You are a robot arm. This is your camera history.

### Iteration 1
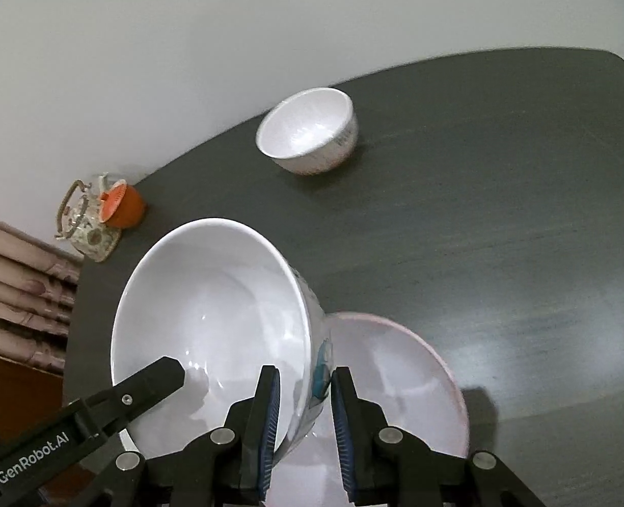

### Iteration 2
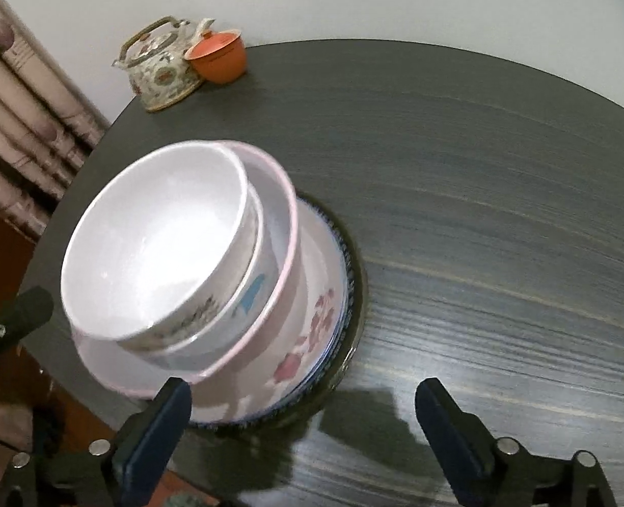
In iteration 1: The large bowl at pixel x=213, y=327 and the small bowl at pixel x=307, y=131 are 26.4 cm apart.
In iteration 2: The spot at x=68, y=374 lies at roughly 25.3 cm from the camera.
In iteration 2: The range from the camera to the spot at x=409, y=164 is 27.6 cm.
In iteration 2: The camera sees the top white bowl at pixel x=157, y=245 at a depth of 17.4 cm.
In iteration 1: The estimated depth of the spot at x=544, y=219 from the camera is 22.3 cm.
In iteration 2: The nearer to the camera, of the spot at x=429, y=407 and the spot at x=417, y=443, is the spot at x=429, y=407.
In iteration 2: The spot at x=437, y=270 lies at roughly 22.7 cm from the camera.
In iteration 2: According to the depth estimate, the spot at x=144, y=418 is 7.3 cm from the camera.
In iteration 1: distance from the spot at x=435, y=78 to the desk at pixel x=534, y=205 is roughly 22.8 cm
